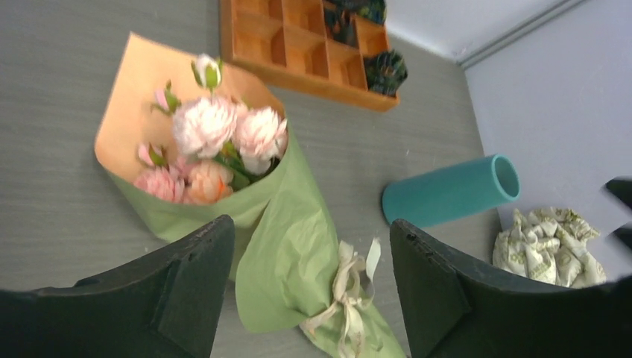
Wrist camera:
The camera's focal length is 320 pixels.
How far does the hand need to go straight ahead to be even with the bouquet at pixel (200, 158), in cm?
14.8 centimetres.
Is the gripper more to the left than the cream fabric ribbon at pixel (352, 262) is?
Yes.
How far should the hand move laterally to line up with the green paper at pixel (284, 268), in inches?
Left 1.4 inches.
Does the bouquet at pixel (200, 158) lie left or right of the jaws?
Left.
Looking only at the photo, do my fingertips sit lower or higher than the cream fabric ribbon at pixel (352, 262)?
Higher.
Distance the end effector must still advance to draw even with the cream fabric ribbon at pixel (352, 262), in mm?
119 millimetres.
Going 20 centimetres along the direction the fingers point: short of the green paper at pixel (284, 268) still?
No.
